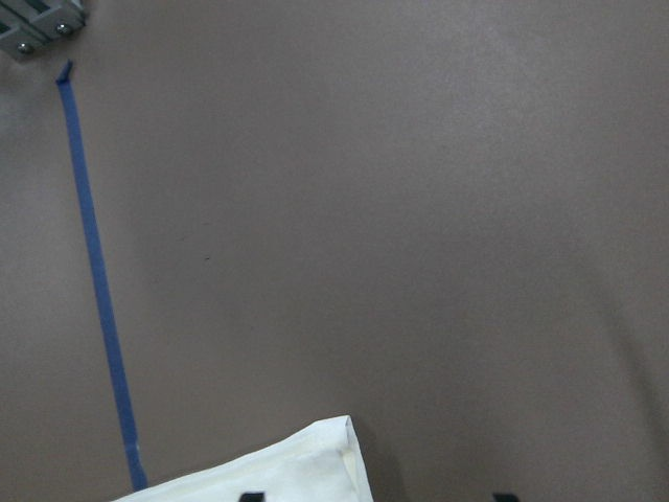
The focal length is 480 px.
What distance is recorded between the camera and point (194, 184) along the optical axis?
0.298m

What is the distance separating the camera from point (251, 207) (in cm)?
28.6

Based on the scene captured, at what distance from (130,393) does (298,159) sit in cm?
17.1

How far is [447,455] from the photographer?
23.5 cm

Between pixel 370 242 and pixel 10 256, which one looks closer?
pixel 370 242

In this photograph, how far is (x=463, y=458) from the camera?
0.231 m

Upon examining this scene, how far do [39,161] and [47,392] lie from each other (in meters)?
0.155

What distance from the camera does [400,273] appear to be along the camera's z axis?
0.845ft

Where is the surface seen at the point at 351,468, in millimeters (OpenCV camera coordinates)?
(8, 110, 244)

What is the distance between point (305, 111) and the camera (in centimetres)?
28.7

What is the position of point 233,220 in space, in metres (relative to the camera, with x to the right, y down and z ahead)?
(-0.061, -0.017, 0.288)

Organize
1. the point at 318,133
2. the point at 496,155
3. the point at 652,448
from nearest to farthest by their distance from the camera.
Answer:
1. the point at 652,448
2. the point at 496,155
3. the point at 318,133

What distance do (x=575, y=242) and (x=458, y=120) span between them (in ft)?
0.287

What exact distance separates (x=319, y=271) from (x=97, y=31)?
0.235 meters

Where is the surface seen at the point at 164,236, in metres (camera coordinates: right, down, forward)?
(-0.105, -0.008, 0.297)

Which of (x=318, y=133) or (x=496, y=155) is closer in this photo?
(x=496, y=155)

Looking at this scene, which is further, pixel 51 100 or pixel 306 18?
pixel 51 100

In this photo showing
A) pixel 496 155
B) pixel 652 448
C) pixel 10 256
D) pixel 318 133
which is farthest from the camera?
pixel 10 256

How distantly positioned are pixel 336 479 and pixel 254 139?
0.642 feet

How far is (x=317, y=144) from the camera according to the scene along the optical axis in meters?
0.282

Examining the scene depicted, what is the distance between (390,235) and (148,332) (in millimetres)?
155

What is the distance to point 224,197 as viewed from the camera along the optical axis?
0.292 meters

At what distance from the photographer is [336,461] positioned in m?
0.247
